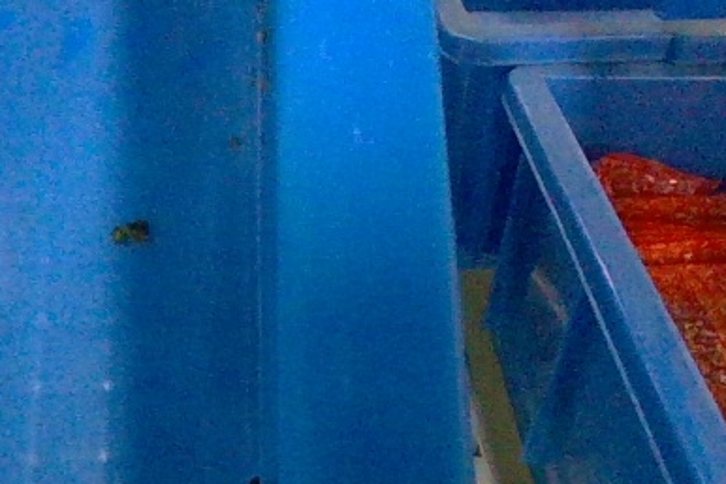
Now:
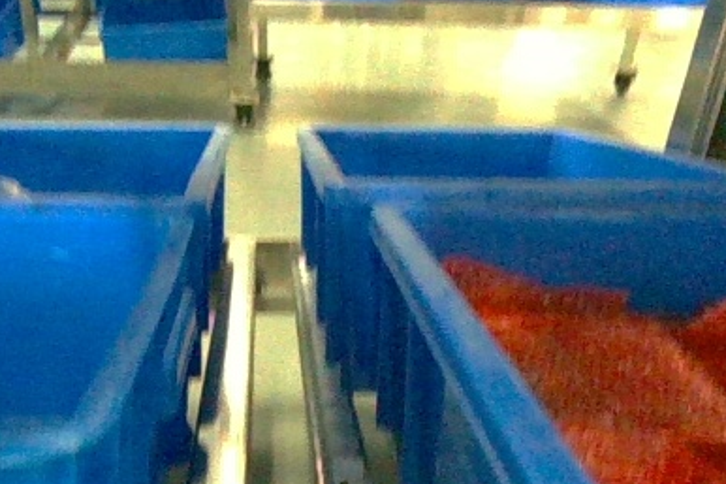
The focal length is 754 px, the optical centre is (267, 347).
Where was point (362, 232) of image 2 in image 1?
[487, 99]
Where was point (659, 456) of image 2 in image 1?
out of view
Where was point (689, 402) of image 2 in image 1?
out of view
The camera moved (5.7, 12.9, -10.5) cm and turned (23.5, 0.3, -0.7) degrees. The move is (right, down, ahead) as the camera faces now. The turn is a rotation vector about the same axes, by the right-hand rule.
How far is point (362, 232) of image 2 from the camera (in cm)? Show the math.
Same point in image 1: (487, 99)
Lens distortion: small
Without the rotation = (487, 99) rotated by (-23.5, -0.3, 0.7) degrees = (474, 420)
Disparity in y = 420 - 232 = 188 px
Pixels from centre = 420 - 347 = 73 px
Depth = (focal length * move down - pixels from centre * move ahead) / disparity = (754 * 12.9 - 73 * (-10.5)) / 188 = (9726.6 - (-766.5)) / 188 = 10493.1 / 188 = 55.8 cm
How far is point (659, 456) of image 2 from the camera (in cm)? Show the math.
Same point in image 1: out of view, so can't triangulate
Depth by eye: about 34.4 cm
